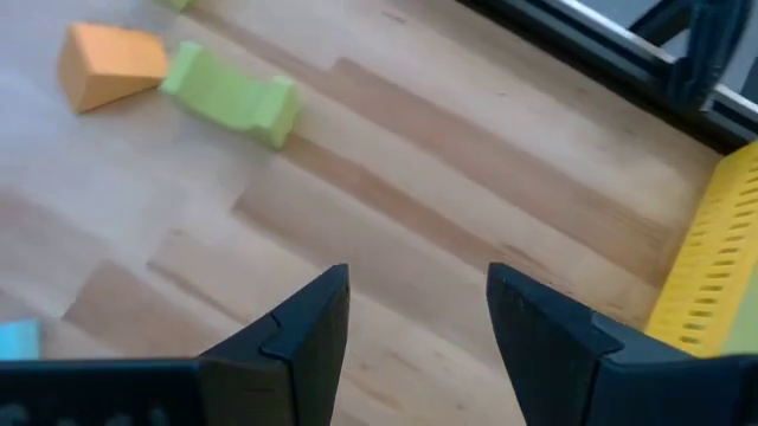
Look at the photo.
1. If the orange block at pixel column 113, row 65 is nudged a bit to the left in the camera view, does the horizontal gap between it and the green block at pixel column 231, row 96 shrink? Return JSON.
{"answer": "no"}
2. Suppose the green block at pixel column 231, row 96 is rotated so it points at the orange block at pixel column 113, row 65. Does it then point right or left in the camera's view? Return JSON.
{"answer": "left"}
